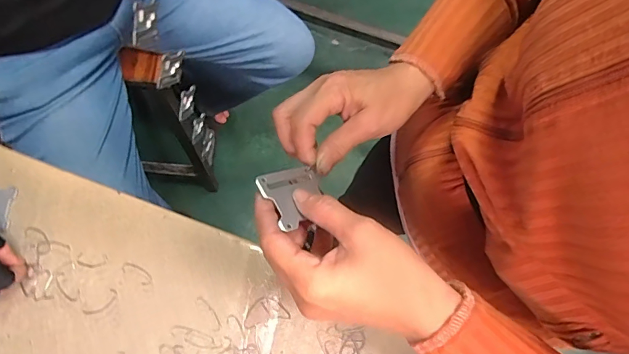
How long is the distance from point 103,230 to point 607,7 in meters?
0.469

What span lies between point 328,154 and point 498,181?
118mm

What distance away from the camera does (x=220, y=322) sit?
1.424 feet

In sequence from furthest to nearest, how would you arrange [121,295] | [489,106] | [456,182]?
[121,295], [456,182], [489,106]

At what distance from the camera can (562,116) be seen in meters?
0.208

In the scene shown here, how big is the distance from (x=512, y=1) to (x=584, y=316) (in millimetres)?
235

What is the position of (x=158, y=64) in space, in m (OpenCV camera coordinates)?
(-0.272, -0.194, 0.717)

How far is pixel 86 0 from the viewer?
54.2cm

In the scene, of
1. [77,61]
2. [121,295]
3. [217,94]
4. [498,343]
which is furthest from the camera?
[217,94]

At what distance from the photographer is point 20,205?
0.453 meters

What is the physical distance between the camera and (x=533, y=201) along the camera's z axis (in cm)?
24.1

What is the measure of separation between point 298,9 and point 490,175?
99.4 centimetres

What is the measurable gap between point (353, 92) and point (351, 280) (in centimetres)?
14.4

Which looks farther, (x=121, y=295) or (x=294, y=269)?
(x=121, y=295)

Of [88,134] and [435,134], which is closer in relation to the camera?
[435,134]

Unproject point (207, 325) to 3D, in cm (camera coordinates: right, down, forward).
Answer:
(-11.3, 15.8, 43.2)

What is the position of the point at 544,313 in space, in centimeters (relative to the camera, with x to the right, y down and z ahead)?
(16.2, 9.7, 30.2)

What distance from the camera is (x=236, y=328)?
1.423ft

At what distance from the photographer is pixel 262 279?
0.450m

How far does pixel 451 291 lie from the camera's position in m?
0.246

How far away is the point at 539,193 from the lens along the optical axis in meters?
0.235

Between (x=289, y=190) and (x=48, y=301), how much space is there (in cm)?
32.4

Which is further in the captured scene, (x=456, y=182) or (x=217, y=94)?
(x=217, y=94)
